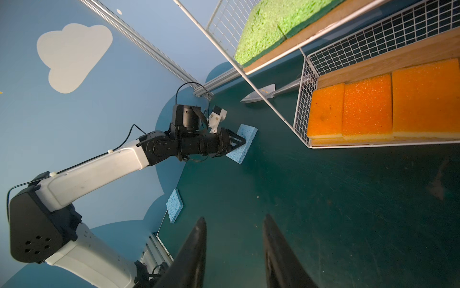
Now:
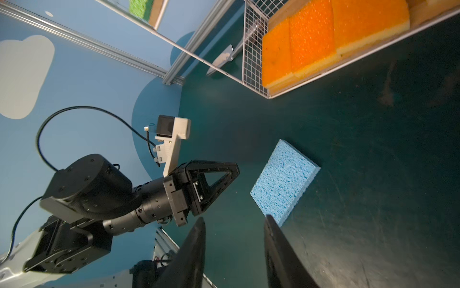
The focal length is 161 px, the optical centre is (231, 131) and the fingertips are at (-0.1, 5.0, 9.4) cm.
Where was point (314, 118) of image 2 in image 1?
[356, 183]
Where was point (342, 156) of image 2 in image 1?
[383, 229]
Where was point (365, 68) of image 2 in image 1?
[415, 154]
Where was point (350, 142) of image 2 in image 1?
[394, 219]
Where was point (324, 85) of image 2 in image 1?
[371, 155]
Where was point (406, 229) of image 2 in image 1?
out of view
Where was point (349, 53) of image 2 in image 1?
[403, 138]
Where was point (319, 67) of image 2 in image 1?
[370, 139]
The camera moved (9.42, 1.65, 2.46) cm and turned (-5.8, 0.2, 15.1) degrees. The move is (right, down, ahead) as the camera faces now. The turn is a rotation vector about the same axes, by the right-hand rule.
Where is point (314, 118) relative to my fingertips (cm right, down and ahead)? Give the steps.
Match in image 1: (356, 183)
Lens distortion: small
With the camera's turn undone = (356, 183) rotated by (5.8, -0.2, -15.1) degrees = (360, 132)
Shift in x = 360 − 314 = 46 px
Pixels from centre = 360 − 231 = 129 px
Depth = (focal length × move right − pixels from centre × move ahead) / shift = (161 × 9.42 − 129 × 2.46) / 46 = (1516.62 − 317.34) / 46 = 1199.28 / 46 = 26.1 cm
Right of the camera = (x − centre x) × depth / focal length = (314 − 231) × 26.1 / 161 = 13.5 cm
Down from the camera = (y − centre y) × depth / focal length = (118 − 131) × 26.1 / 161 = -2.1 cm
From the fingertips = (right, down, depth) − fingertips = (13.5, -2.1, 26.1) − (-0.1, 5.0, 9.4) = (13.6, -7.1, 16.7) cm
If I closed now, would that point be between the fingertips? no
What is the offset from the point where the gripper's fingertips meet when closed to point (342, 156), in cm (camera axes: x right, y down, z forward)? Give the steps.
Match in image 1: (383, 229)
Lens distortion: small
With the camera's turn undone = (383, 229) rotated by (5.8, -0.2, -15.1) degrees = (393, 168)
Shift in x = 393 − 342 = 51 px
Pixels from centre = 393 − 231 = 162 px
Depth = (focal length × move right − pixels from centre × move ahead) / shift = (161 × 9.42 − 162 × 2.46) / 51 = (1516.62 − 398.52) / 51 = 1118.1 / 51 = 21.9 cm
Right of the camera ≈ 15.0 cm
Down from the camera ≈ 3.2 cm
From the fingertips = (right, down, depth) − fingertips = (15.0, 3.2, 21.9) − (-0.1, 5.0, 9.4) = (15.1, -1.8, 12.5) cm
If I closed now, would that point be between the fingertips? no
